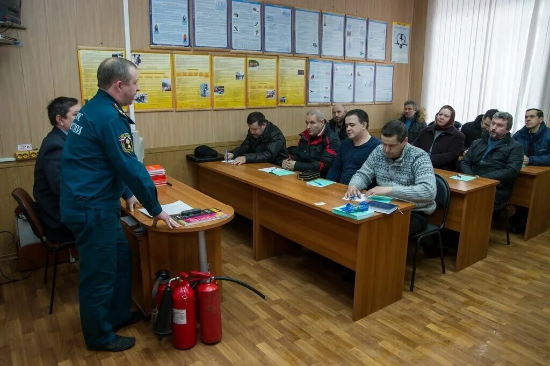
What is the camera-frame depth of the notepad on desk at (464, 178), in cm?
346.7
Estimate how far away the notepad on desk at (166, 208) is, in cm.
252.1
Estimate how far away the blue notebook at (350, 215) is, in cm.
242.0
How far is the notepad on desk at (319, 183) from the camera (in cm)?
324.2
